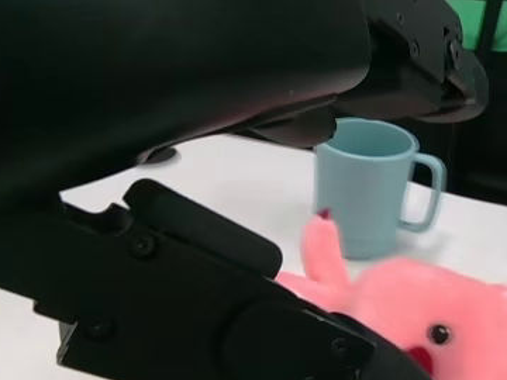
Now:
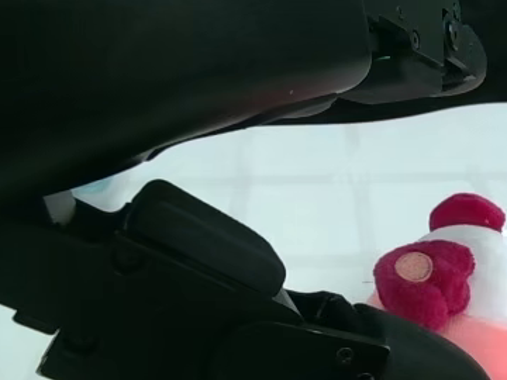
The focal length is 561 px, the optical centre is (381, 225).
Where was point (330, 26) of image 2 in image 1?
on the gripper
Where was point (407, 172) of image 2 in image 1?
out of view
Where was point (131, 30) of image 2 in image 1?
on the gripper
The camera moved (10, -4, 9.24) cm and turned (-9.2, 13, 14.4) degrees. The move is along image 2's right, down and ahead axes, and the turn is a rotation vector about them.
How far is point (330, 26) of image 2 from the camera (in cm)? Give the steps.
Same point in image 1: it moves with the camera, so can't triangulate
Depth ≈ 8.0 cm
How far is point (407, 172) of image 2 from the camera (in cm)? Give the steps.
Same point in image 1: out of view, so can't triangulate
Depth ≈ 44.5 cm
